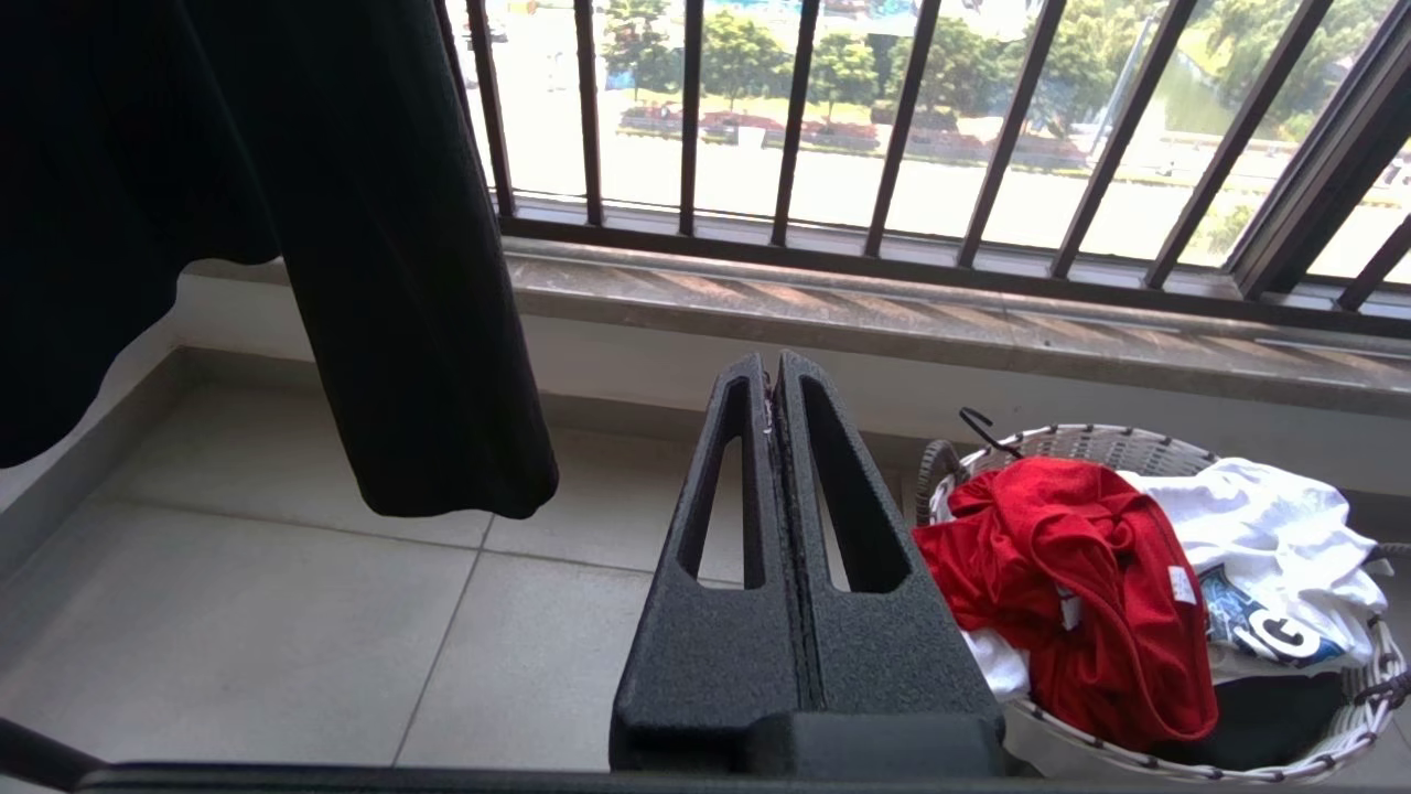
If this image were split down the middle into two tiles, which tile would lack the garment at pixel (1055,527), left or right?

left

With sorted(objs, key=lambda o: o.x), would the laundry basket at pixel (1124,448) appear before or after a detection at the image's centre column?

after

